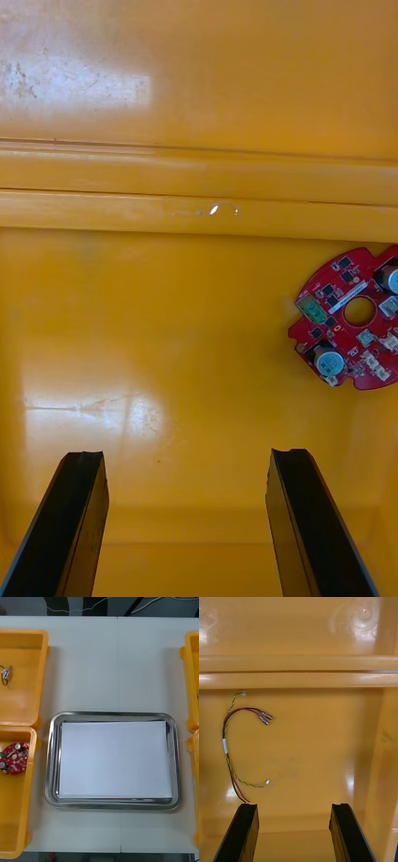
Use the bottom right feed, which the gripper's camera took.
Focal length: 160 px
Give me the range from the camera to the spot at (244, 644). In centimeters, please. 21.2 cm, roughly.
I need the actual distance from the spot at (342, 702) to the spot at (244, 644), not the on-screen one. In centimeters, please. That's roughly 15.7 cm.
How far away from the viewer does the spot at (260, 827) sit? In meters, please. Its depth is about 0.297 m.
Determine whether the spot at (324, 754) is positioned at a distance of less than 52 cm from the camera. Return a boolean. True
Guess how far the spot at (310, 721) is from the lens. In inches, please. About 9.8 in.
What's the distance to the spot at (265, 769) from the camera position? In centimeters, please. Roughly 26.7 cm.
